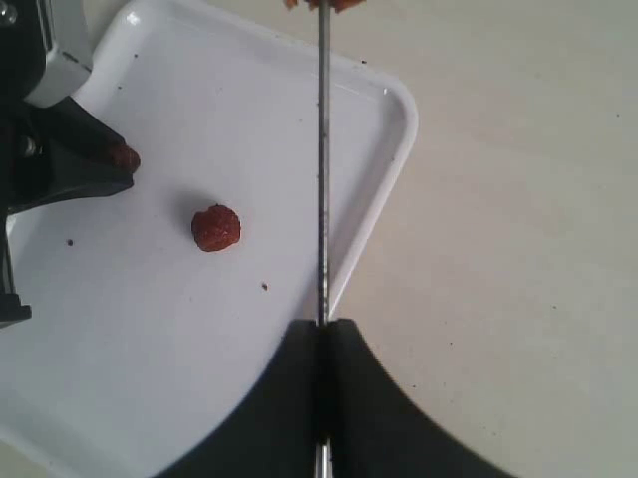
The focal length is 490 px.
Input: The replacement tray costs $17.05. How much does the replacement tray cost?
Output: The replacement tray costs $17.05.
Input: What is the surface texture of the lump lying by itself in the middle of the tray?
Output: It looks bumpy and wrinkled.
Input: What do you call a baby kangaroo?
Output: A joey
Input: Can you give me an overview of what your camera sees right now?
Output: I see a shallow white tray with rounded corners on a plain, pale surface. A small dark red lump sits in the tray along with a few tiny dark bits, and more reddish pieces show at the tip of a black part on the left and at the top edge. A thin metallic rod runs down the view to a black part at the bottom.
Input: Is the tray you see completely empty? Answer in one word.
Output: No
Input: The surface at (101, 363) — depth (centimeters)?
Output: approximately 26.3 cm
